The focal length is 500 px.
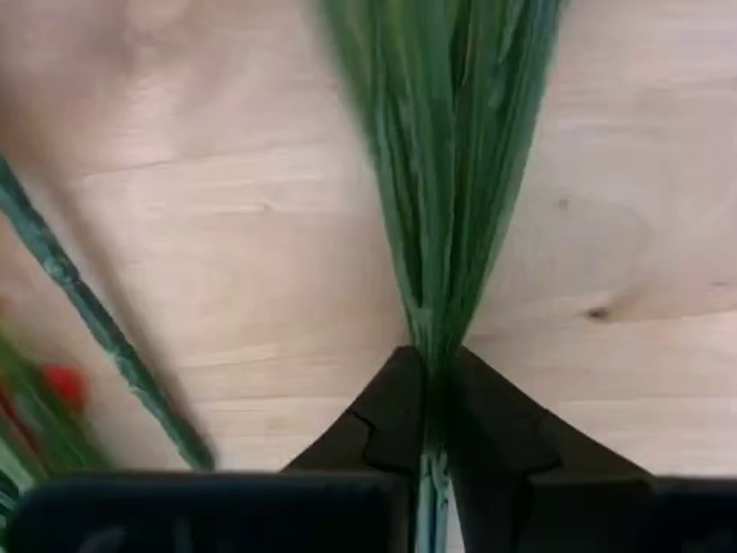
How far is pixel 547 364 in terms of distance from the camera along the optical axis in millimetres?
107

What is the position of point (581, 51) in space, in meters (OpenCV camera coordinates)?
(0.042, -0.044, 0.098)

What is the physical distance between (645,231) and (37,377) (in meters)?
0.139

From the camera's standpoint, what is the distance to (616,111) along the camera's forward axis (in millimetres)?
99

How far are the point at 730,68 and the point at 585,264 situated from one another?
0.152ft

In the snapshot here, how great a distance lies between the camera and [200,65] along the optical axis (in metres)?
0.104

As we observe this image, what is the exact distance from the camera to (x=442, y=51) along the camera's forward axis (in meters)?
0.095

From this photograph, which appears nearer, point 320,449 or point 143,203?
point 320,449

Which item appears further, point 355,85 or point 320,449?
point 355,85

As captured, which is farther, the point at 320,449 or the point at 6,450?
the point at 6,450

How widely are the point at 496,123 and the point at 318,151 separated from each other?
3.7cm

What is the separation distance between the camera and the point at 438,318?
0.102m

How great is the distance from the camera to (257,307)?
0.109m

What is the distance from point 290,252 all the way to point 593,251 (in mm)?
64

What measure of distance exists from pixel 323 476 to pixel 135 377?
8.7 centimetres

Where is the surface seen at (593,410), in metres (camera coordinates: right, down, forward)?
(0.049, 0.029, 0.107)

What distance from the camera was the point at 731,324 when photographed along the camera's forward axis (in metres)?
0.105

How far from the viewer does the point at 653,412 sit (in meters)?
0.107

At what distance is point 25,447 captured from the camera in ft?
0.371

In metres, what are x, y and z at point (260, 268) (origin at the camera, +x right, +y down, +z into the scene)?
(-0.024, -0.002, 0.108)
